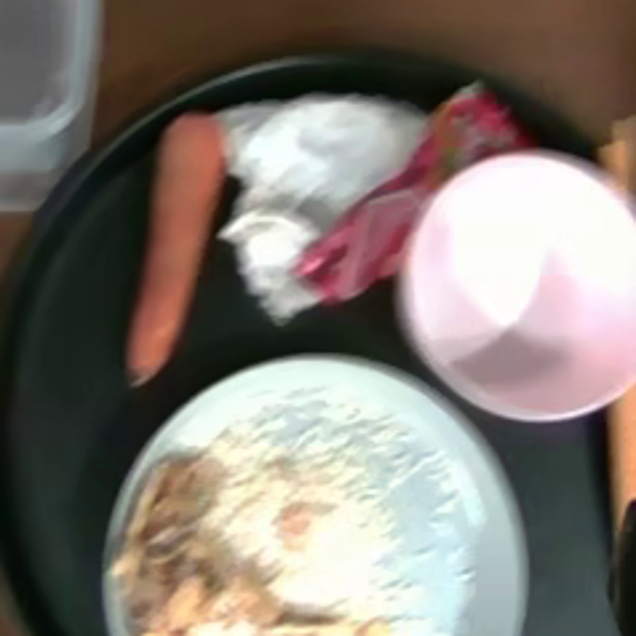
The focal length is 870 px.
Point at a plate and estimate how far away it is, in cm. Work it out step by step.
Location: (319, 549)
Endpoints: (108, 539), (525, 539)
Size in the image = 525 − 108 = 417 px
Real size ≈ 18.9 cm
Depth = focal length × real size ÷ size in the image = 870 × 18.9 ÷ 417 = 39.4 cm
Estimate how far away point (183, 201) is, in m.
0.401
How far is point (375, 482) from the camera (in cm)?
40.6
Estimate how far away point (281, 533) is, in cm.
39.0
